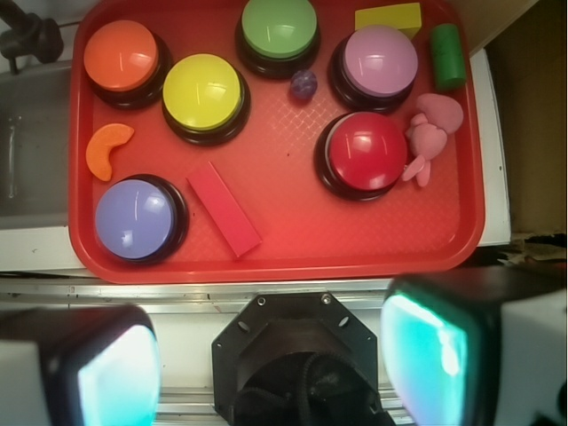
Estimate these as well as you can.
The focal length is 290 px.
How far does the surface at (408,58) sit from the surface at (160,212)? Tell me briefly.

Close to 0.267 meters.

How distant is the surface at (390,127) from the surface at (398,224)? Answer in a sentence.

I get 0.093 meters.

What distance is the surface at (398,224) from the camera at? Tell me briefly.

Estimated at 0.285 meters.

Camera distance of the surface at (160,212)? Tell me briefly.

Close to 0.252 meters.

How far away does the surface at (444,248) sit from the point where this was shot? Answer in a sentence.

The camera is 0.284 meters from the surface at (444,248).

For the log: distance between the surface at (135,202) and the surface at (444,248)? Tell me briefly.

Just about 0.295 meters.

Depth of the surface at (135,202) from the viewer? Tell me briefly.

Roughly 0.251 meters from the viewpoint.

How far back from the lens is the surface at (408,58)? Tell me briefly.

Approximately 0.262 meters.

